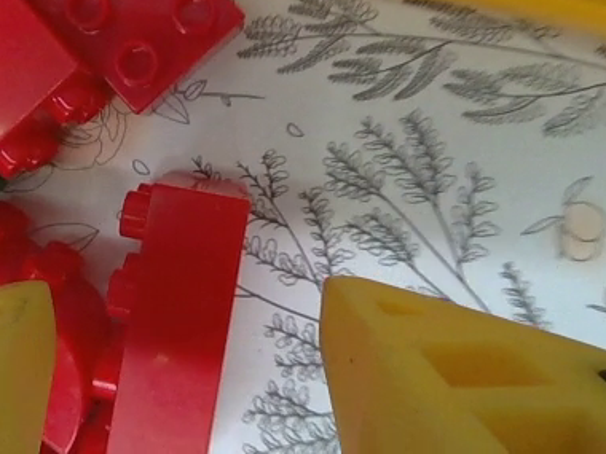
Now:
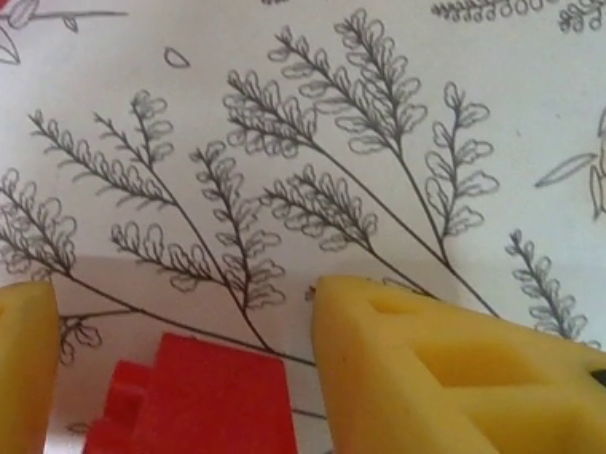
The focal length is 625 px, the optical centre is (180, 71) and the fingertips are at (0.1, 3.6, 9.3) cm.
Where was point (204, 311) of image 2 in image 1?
[300, 299]
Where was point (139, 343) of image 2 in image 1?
[256, 319]
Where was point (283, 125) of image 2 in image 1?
[361, 180]
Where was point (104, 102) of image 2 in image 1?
[244, 154]
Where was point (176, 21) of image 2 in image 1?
[296, 106]
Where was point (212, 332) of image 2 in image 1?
[305, 314]
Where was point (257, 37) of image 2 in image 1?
[349, 121]
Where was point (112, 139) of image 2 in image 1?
[247, 179]
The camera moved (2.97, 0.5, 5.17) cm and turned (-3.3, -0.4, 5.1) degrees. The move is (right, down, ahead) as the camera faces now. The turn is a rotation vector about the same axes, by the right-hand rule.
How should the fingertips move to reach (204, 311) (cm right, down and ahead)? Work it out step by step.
In image 1: (300, 299)
Lens distortion: small
Corrected for the turn = (300, 299) rotated by (3.3, 0.4, -5.1) degrees = (320, 248)
Shift in x = 320 − 204 = 116 px
Pixels from centre = 320 − 180 = 140 px
Depth = (focal length × move right − pixels from centre × move ahead) ÷ shift = (625 × 2.97 − 140 × 5.17) ÷ 116 = (1856.25 − 723.8) ÷ 116 = 1132.45 ÷ 116 = 9.8 cm
Right of the camera = (x − centre x) × depth ÷ focal length = (204 − 180) × 9.8 ÷ 625 = 0.4 cm
Down from the camera = (y − centre y) × depth ÷ focal length = (311 − 71) × 9.8 ÷ 625 = 3.8 cm
From the fingertips = (right, down, depth) − fingertips = (0.4, 3.8, 9.8) − (0.1, 3.6, 9.3) = (0.3, 0.2, 0.5) cm
Between the fingers? yes
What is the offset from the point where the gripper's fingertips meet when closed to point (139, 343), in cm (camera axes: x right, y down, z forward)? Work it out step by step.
In image 1: (256, 319)
Lens distortion: small
Corrected for the turn = (256, 319) rotated by (3.3, 0.4, -5.1) degrees = (279, 271)
Shift in x = 279 − 139 = 140 px
Pixels from centre = 279 − 180 = 99 px
Depth = (focal length × move right − pixels from centre × move ahead) ÷ shift = (625 × 2.97 − 99 × 5.17) ÷ 140 = (1856.25 − 511.83) ÷ 140 = 1344.42 ÷ 140 = 9.6 cm
Right of the camera = (x − centre x) × depth ÷ focal length = (139 − 180) × 9.6 ÷ 625 = -0.6 cm
Down from the camera = (y − centre y) × depth ÷ focal length = (343 − 71) × 9.6 ÷ 625 = 4.2 cm
From the fingertips = (right, down, depth) − fingertips = (-0.6, 4.2, 9.6) − (0.1, 3.6, 9.3) = (-0.7, 0.6, 0.3) cm
Between the fingers? yes
